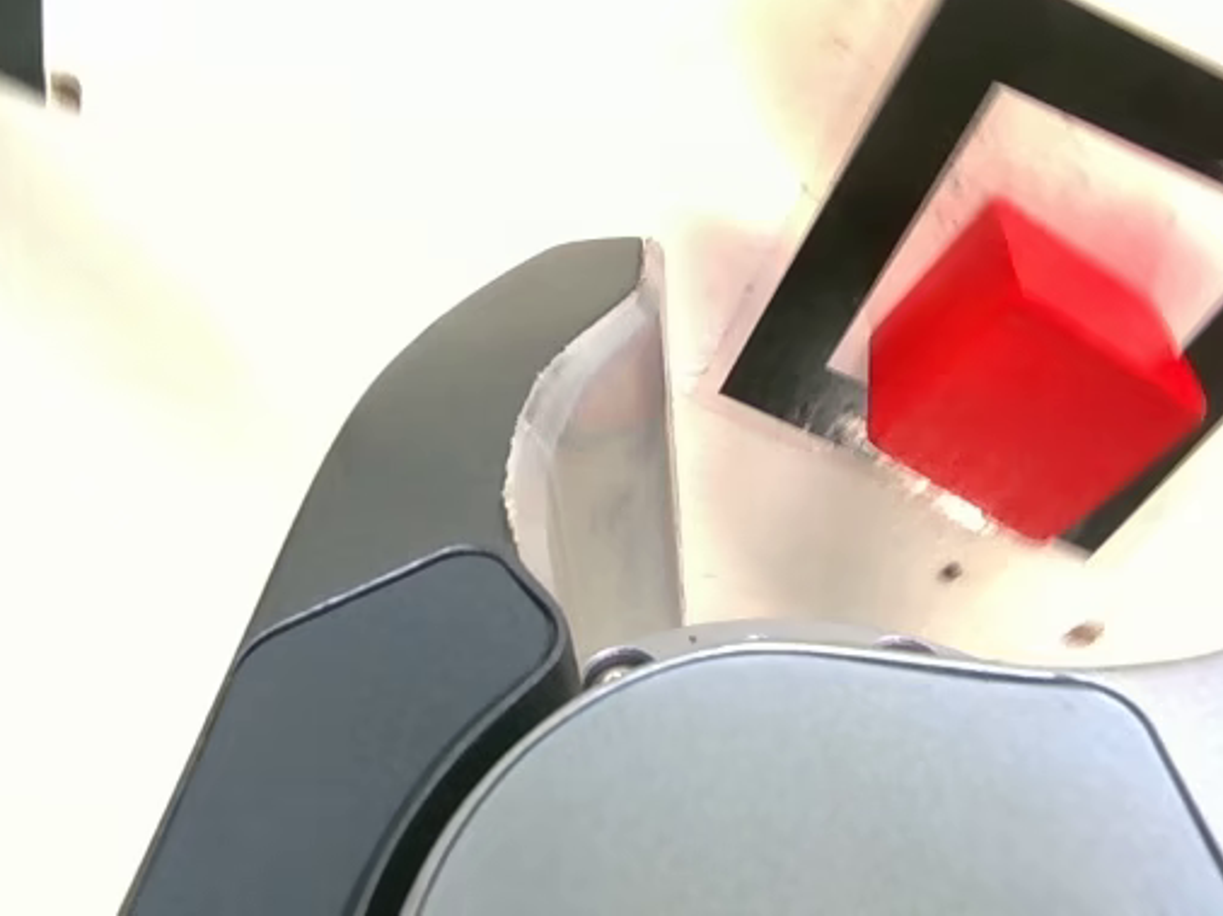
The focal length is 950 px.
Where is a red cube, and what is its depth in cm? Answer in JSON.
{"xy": [1033, 383], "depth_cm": 15.9}
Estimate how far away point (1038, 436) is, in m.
0.17
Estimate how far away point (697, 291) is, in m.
0.21
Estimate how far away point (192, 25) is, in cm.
19.8
